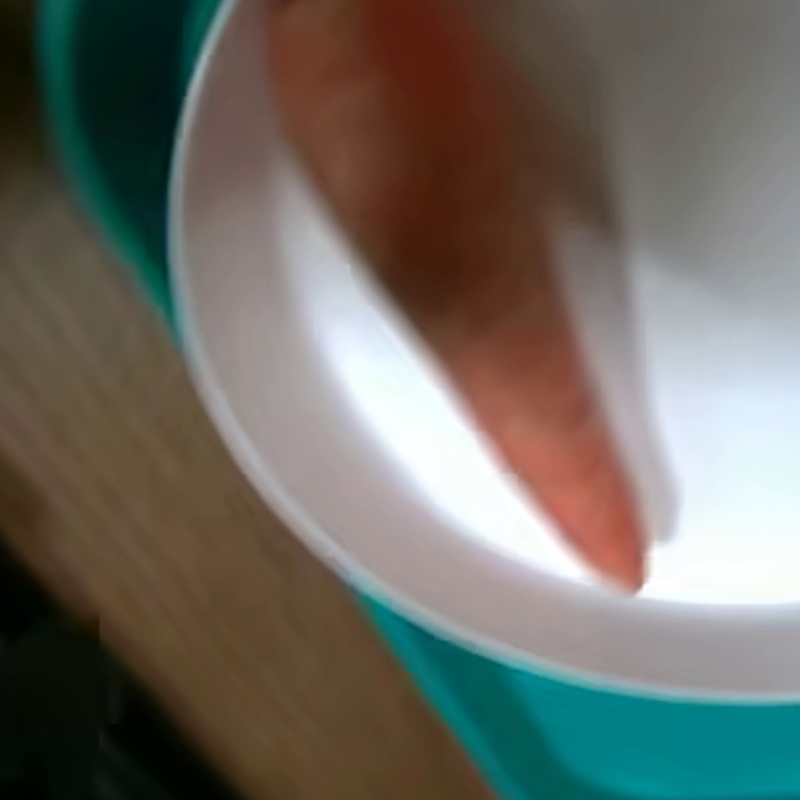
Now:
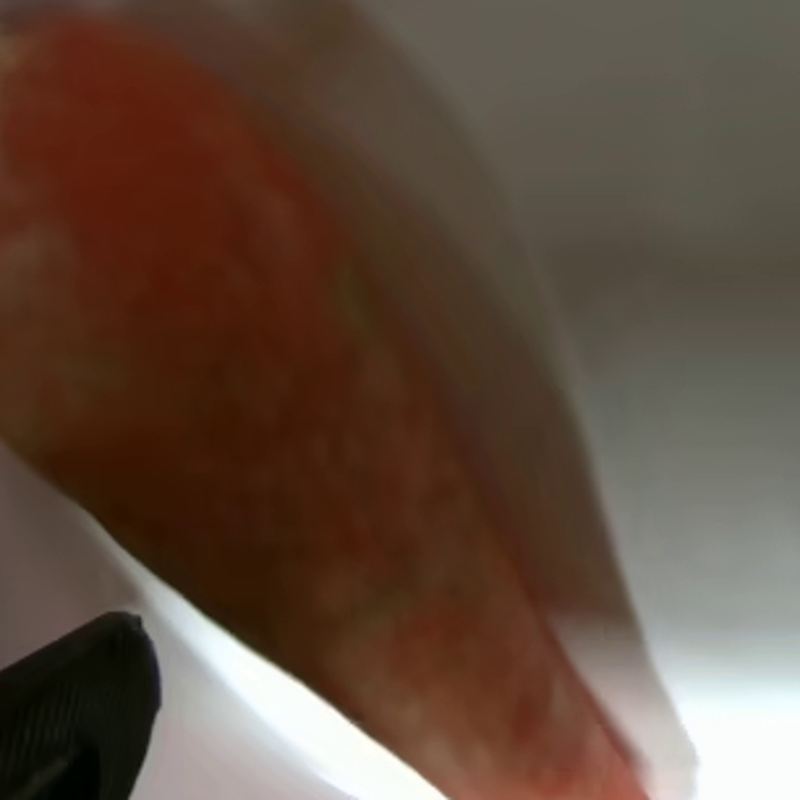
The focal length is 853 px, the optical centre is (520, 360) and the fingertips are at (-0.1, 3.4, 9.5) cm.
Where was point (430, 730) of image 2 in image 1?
[514, 413]
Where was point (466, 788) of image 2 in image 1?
[531, 464]
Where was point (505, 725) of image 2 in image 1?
[560, 420]
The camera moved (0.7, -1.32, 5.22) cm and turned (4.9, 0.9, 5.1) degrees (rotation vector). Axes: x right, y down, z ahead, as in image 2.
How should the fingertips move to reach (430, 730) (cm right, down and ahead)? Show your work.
Match in image 1: (514, 413)
Lens distortion: small
Corrected for the turn = (514, 413) rotated by (-4.9, -0.9, -5.1) degrees = (509, 488)
Parallax in y = 488 - 730 = -242 px
Pixels from centre = 488 - 360 = 128 px
Depth = (focal length * move down - pixels from centre * move ahead) / parallax = (853 * (-1.32) - 128 * 5.22) / (-242) = (-1125.96 - 668.16) / (-242) = -1794.12 / (-242) = 7.4 cm
Right of the camera = (x - centre x) * depth / focal length = (430 - 520) * 7.4 / 853 = -0.8 cm
Down from the camera = (y - centre y) * depth / focal length = (730 - 360) * 7.4 / 853 = 3.2 cm
Offset = (right, down, depth) - fingertips = (-0.8, 3.2, 7.4) - (-0.1, 3.4, 9.5) = (-0.7, -0.2, -2.1) cm
Would the fingertips close on that exact spot? maybe
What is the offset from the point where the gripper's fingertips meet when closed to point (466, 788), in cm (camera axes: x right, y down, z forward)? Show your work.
Match in image 1: (531, 464)
Lens distortion: small
Corrected for the turn = (531, 464) rotated by (-4.9, -0.9, -5.1) degrees = (530, 538)
Parallax in y = 538 - 788 = -250 px
Pixels from centre = 538 - 360 = 178 px
Depth = (focal length * move down - pixels from centre * move ahead) / parallax = (853 * (-1.32) - 178 * 5.22) / (-250) = (-1125.96 - 929.16) / (-250) = -2055.12 / (-250) = 8.2 cm
Right of the camera = (x - centre x) * depth / focal length = (466 - 520) * 8.2 / 853 = -0.5 cm
Down from the camera = (y - centre y) * depth / focal length = (788 - 360) * 8.2 / 853 = 4.1 cm
Offset = (right, down, depth) - fingertips = (-0.5, 4.1, 8.2) - (-0.1, 3.4, 9.5) = (-0.4, 0.7, -1.3) cm
Would the fingertips close on that exact spot? yes
